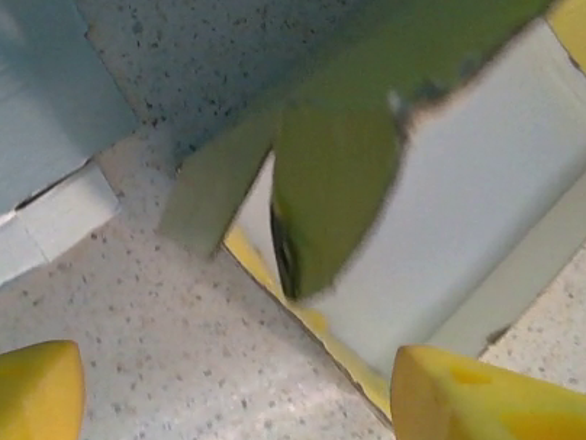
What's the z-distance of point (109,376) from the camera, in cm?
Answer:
Its depth is about 22.9 cm.
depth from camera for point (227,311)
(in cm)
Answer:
That's 24.5 cm.
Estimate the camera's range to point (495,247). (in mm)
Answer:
About 292 mm.
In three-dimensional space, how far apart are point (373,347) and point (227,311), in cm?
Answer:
Best guess: 7.3 cm.
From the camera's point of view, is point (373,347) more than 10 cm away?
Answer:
yes
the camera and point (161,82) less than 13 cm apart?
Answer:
no
